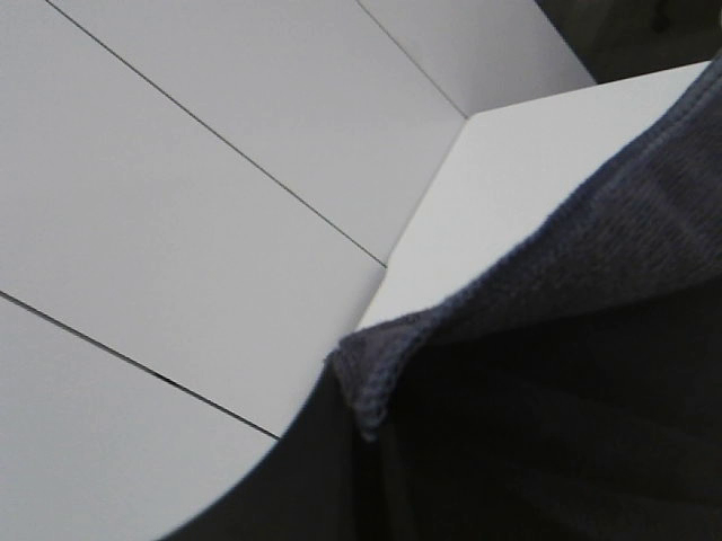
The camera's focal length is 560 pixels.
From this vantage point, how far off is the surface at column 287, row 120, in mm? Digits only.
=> 948
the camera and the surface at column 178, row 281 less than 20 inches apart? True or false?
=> False.
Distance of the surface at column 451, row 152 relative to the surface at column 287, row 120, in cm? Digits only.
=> 41.7
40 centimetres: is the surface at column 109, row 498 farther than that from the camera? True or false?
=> True.
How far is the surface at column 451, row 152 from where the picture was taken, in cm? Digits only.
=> 121.1
